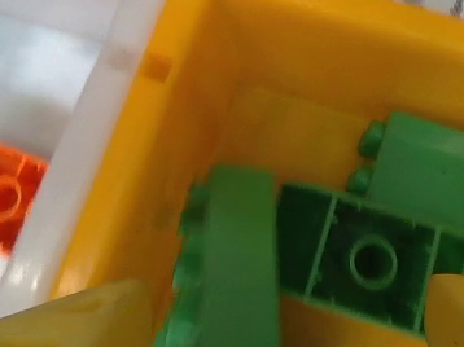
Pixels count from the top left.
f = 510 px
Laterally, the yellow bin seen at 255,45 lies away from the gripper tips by 0.9 cm to the left.
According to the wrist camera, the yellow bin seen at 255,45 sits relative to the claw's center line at 2.3 cm up.
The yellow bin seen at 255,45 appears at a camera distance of 15.6 cm.
